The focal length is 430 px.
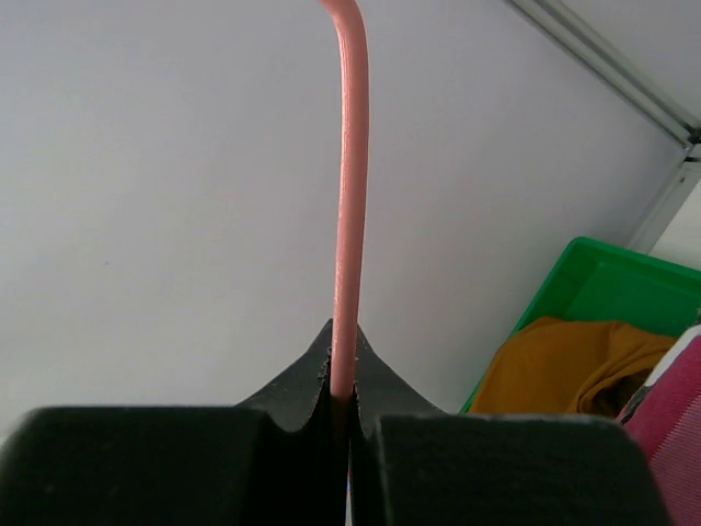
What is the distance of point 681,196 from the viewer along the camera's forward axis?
61.8 centimetres

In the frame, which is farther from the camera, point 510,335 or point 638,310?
point 510,335

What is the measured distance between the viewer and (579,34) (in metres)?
0.570

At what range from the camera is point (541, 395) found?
0.527m

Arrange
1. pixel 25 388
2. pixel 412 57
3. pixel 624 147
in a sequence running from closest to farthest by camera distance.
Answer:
pixel 412 57 → pixel 25 388 → pixel 624 147

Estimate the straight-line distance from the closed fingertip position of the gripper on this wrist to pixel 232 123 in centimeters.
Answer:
46.9

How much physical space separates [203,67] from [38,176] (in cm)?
24.4

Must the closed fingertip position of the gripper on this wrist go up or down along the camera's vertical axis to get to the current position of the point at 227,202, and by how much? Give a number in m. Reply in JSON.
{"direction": "up", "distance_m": 0.106}

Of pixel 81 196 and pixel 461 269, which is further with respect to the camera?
pixel 461 269

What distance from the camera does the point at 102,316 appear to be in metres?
0.588

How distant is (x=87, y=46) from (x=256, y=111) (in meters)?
0.203

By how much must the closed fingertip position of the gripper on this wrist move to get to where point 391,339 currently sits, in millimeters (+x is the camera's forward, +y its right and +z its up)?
(527, 68, -94)

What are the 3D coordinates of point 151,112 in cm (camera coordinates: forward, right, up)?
(52.6, -24.5, 19.1)

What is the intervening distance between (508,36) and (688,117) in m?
0.303

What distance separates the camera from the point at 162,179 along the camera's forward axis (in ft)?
1.805

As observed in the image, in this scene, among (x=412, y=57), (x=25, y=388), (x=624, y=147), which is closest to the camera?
(x=412, y=57)

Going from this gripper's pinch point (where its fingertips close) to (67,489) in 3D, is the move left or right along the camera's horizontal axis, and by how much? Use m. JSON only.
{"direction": "left", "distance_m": 0.016}

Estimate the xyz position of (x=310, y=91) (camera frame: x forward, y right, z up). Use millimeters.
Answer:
(551, -51, 226)

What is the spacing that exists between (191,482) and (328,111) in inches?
22.63

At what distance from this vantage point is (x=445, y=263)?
0.654 m

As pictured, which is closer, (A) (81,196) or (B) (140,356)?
(A) (81,196)

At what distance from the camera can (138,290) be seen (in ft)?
1.924

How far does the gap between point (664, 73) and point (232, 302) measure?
2.189 feet

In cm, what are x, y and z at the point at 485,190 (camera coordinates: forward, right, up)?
(63.2, 20.0, 11.3)

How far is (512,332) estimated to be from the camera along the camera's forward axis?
0.680m

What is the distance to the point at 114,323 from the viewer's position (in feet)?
1.949

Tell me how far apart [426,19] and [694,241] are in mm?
451
